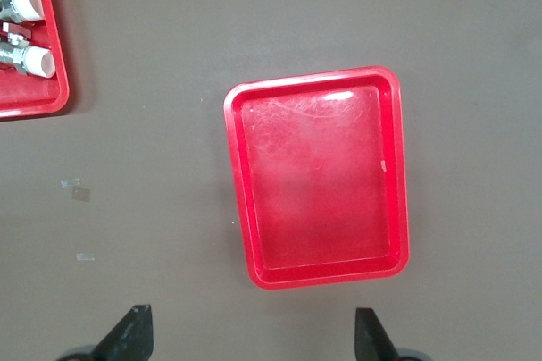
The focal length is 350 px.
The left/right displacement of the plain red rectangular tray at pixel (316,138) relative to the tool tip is 3in to the right.
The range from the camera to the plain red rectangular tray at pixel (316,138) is 22in.
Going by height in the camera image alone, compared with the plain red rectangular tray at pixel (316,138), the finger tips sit lower.
